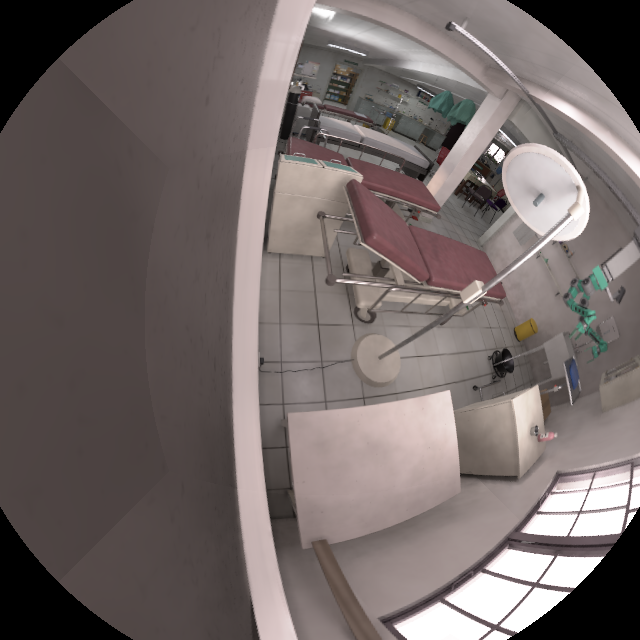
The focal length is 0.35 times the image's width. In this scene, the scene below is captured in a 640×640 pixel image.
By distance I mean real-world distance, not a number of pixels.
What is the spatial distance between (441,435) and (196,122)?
138.9 cm

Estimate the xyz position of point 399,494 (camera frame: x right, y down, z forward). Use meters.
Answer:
(0.347, 0.761, 0.721)

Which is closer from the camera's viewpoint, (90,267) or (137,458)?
(90,267)

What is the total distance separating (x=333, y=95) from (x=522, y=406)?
12.63 meters

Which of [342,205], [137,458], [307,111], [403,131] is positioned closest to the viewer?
[137,458]

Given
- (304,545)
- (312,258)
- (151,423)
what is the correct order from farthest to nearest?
(312,258), (304,545), (151,423)

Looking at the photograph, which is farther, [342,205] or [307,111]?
[307,111]

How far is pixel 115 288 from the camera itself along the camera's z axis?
152mm

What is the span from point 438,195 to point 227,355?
3237 millimetres

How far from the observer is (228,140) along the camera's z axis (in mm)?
485

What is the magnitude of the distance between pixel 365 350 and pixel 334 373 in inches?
11.97

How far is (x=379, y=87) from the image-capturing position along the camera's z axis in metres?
4.70

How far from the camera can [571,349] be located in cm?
162.4

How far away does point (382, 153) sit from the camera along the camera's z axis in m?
2.75

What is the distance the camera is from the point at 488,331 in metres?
2.33

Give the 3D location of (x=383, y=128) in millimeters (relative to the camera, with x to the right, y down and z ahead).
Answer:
(2388, -7200, 5976)

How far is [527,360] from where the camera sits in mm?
2412

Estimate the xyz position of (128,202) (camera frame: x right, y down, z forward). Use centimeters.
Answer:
(-19.6, -12.0, 14.5)

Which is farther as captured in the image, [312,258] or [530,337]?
[530,337]

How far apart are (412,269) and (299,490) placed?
1.25 m

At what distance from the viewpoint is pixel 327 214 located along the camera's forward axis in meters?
1.48

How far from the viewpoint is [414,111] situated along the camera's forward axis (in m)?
5.47

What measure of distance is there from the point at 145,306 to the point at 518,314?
4.29 meters
